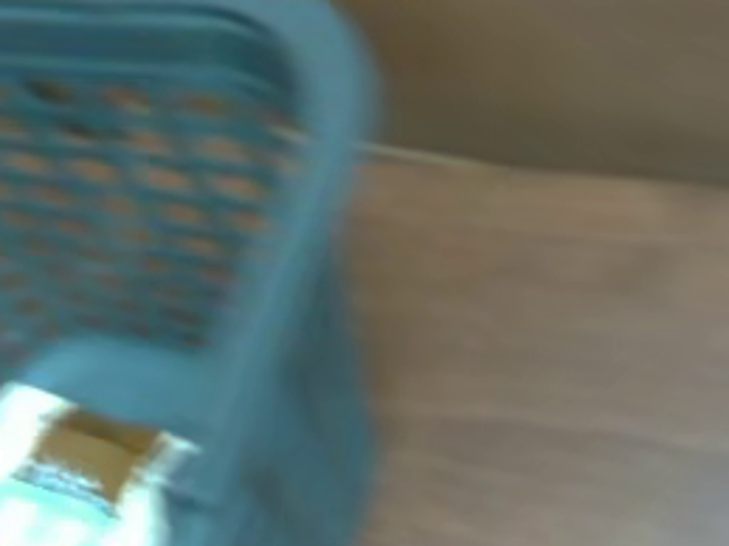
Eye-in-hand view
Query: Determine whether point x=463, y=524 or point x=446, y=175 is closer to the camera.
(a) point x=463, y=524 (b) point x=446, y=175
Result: a
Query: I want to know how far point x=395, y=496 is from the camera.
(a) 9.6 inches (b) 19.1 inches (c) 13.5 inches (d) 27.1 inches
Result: b
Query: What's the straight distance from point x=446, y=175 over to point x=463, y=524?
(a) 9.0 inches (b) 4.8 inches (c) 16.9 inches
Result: a
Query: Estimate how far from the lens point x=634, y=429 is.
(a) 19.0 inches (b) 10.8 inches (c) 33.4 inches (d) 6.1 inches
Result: a
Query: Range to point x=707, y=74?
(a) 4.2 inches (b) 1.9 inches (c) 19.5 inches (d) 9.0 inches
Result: c
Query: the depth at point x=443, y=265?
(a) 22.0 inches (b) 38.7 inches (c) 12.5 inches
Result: a
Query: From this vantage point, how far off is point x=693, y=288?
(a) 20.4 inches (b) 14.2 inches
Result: a
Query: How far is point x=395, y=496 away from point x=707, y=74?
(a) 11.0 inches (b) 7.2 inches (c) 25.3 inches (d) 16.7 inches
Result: a
